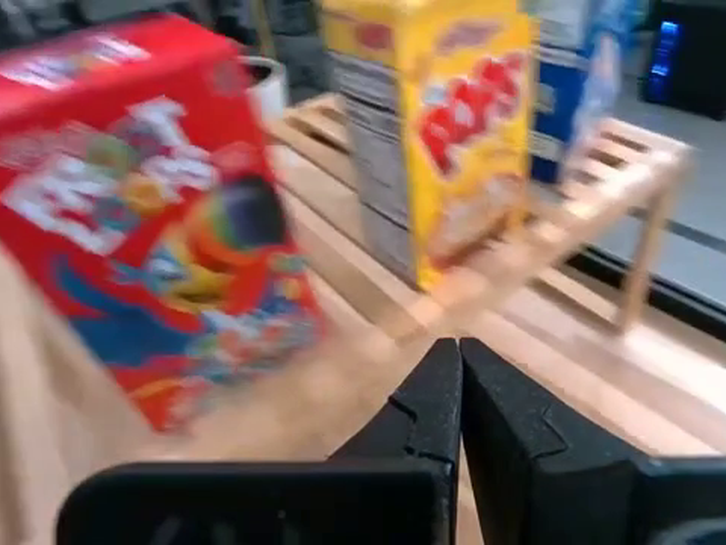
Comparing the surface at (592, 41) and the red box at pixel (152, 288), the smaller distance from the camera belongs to the red box at pixel (152, 288).
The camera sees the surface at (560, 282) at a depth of 445 millimeters.
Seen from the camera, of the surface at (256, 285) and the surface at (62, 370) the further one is the surface at (62, 370).
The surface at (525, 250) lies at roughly 239 millimeters from the camera.
